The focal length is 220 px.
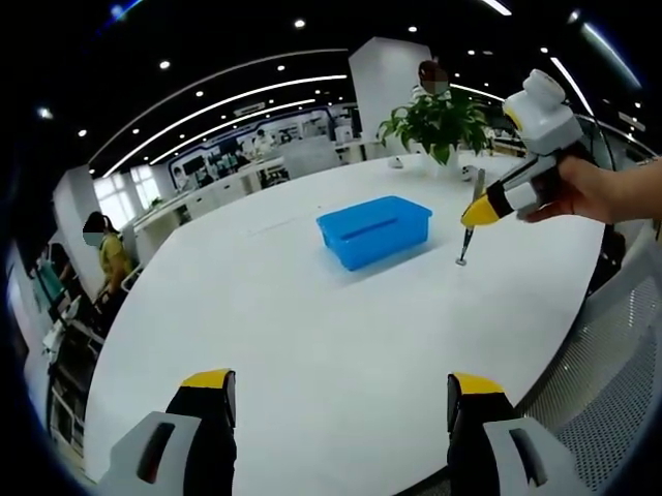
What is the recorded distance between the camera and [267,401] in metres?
0.179

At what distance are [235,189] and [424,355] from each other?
2.672m

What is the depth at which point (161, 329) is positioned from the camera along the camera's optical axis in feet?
0.943

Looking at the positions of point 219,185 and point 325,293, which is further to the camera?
point 219,185

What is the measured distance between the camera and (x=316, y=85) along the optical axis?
3578 millimetres

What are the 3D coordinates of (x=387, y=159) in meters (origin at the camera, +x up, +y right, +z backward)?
(0.593, 0.246, -1.079)

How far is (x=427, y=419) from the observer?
141mm

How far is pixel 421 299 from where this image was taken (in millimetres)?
255

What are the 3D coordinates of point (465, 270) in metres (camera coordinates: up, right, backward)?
(-0.004, 0.177, -0.279)

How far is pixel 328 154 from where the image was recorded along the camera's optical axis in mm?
1614

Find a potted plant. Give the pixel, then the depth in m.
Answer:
[441,118], 0.484 m

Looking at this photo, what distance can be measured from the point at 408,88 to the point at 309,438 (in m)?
3.179

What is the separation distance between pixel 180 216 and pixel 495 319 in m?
4.165

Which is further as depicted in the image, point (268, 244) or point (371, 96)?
point (371, 96)

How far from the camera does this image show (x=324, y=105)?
3.907m

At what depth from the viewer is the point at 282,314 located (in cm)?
27.8

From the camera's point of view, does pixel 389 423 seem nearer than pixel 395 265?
Yes

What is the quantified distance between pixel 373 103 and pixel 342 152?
3.395ft
